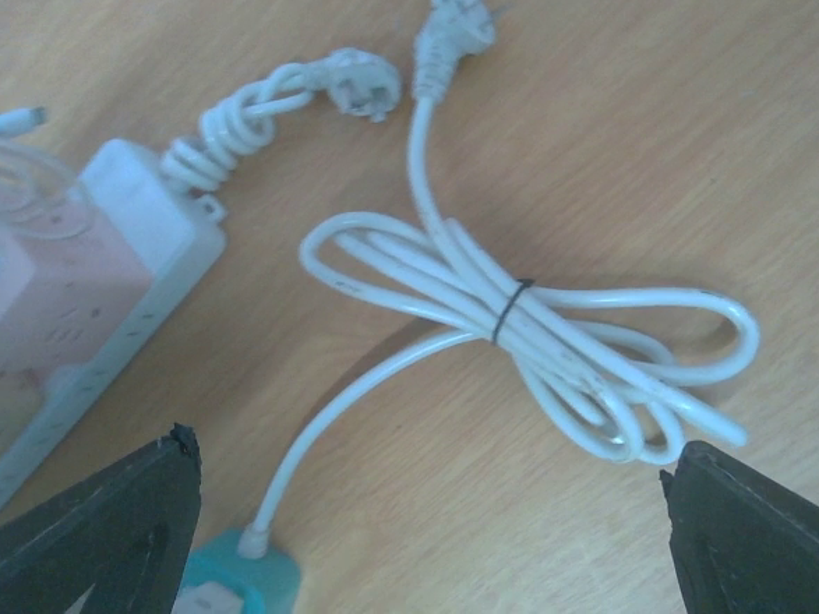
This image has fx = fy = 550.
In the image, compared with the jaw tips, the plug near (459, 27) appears higher.
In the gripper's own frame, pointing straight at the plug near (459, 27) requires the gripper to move up.
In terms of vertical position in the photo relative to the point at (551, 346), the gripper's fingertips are further down.
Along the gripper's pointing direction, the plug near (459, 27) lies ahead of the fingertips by 184mm.
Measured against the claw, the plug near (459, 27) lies right.
